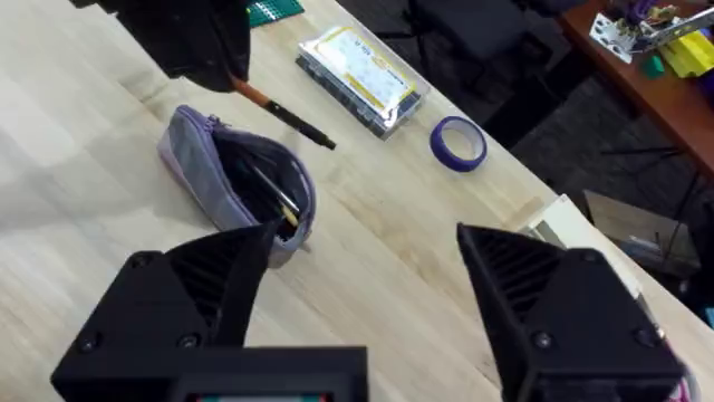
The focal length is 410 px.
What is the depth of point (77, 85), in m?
0.524
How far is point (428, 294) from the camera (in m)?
0.560
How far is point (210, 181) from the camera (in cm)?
44.6
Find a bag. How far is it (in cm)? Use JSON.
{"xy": [204, 162], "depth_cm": 44.0}
